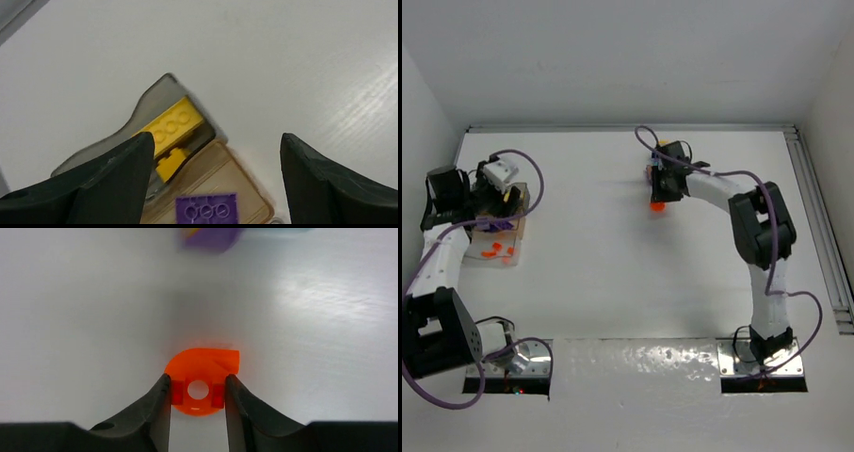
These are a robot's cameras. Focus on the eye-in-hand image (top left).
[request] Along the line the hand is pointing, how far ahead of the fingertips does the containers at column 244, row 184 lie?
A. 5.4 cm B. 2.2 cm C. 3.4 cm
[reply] A
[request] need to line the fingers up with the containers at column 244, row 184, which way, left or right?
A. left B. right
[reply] B
